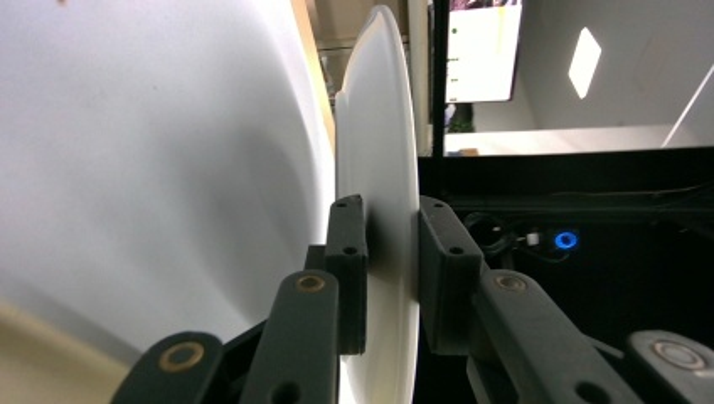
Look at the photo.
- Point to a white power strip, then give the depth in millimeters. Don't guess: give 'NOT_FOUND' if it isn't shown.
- NOT_FOUND
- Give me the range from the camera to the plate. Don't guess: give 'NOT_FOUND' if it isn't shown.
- It's about 120 mm away.
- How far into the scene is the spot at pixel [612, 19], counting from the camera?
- 2566 mm or so.
